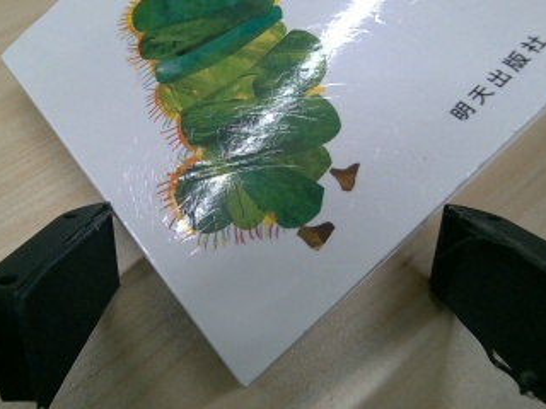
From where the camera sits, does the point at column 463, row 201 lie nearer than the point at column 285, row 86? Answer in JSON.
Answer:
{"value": false}
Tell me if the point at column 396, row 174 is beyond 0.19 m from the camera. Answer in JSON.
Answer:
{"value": false}
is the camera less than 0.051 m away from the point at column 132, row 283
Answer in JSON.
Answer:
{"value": false}
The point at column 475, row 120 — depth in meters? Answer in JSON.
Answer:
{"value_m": 0.093}
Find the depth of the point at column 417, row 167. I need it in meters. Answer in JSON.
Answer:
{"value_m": 0.090}
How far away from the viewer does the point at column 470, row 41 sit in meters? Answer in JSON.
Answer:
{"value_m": 0.098}
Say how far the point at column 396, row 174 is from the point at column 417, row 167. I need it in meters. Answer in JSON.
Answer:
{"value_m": 0.009}
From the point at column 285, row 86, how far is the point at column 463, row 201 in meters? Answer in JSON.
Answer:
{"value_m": 0.068}
